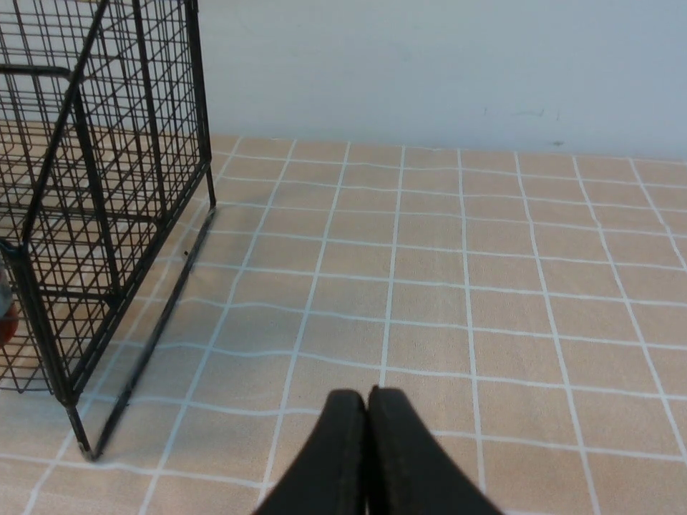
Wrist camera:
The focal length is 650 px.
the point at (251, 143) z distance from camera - 59.4 centimeters
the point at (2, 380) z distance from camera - 35.4 centimeters
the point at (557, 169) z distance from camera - 56.1 centimeters
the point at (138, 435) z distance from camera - 32.3 centimeters
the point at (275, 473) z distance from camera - 30.5 centimeters
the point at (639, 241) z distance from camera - 47.2 centimeters
